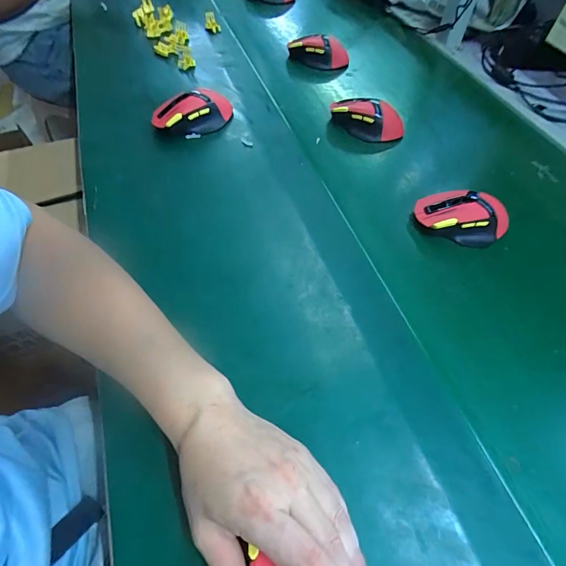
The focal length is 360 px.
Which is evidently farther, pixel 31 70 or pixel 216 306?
pixel 31 70

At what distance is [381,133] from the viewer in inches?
21.29

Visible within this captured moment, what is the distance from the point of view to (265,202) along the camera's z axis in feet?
1.58

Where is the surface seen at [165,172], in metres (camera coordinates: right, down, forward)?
(-0.163, -0.154, 0.503)

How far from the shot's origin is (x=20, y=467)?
1.026ft

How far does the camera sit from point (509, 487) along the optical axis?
0.29 m

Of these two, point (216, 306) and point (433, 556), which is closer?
point (433, 556)

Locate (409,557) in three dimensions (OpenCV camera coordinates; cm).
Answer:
(9.3, 20.2, 25.6)

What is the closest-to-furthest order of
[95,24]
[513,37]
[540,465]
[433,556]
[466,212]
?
[433,556] → [540,465] → [466,212] → [513,37] → [95,24]

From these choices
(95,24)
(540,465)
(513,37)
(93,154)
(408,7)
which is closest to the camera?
(540,465)

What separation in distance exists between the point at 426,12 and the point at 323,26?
22.7cm

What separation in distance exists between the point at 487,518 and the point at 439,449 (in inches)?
2.23

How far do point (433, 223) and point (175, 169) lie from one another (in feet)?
1.17

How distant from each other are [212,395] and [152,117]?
44.5cm

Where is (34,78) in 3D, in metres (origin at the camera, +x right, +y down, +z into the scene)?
(-0.715, -0.588, 1.056)

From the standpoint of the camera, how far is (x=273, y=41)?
733 mm

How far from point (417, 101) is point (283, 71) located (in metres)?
0.26

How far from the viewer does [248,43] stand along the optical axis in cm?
79.0

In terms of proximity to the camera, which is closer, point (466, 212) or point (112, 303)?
point (112, 303)

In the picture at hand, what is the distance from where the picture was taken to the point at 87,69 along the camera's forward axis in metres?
0.95

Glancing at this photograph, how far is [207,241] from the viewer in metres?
0.44

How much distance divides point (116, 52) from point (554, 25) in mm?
890

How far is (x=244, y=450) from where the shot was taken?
24.5cm
